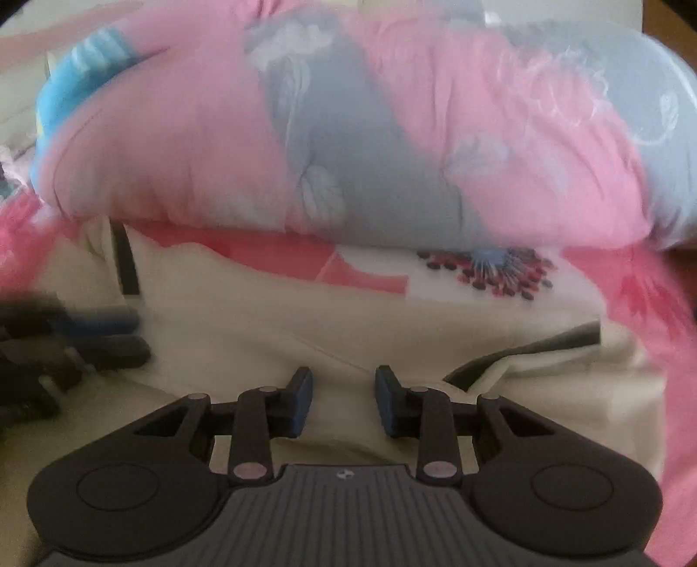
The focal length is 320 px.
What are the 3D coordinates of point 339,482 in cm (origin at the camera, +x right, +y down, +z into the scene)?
(-0.1, 3.4, 5.4)

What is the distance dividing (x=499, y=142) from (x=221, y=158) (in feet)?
0.799

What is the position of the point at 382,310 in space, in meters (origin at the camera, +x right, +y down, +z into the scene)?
(0.019, 0.005, 0.173)

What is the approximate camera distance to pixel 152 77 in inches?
10.73

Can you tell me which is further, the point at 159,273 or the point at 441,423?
the point at 159,273

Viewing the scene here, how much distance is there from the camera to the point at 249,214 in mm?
266

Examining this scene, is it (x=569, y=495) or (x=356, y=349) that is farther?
(x=356, y=349)

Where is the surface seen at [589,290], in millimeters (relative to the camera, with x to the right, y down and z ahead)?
(220, -11, 235)

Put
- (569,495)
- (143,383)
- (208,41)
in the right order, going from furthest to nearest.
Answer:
(208,41), (143,383), (569,495)

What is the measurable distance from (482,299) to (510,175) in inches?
4.36

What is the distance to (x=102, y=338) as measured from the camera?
142 millimetres

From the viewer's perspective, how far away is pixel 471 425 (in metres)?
0.086

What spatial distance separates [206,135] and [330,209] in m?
0.143

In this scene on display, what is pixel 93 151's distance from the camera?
25.5 centimetres

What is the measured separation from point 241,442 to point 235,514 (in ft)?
0.078

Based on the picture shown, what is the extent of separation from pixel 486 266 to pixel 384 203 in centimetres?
9.9

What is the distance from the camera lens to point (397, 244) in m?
0.258

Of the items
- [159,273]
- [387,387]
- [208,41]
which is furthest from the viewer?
[208,41]

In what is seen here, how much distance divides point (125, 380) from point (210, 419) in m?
0.097

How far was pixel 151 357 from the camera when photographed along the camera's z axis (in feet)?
0.486

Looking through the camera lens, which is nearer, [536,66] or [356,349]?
[356,349]

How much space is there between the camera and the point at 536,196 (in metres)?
0.230

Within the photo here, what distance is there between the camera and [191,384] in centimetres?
13.9
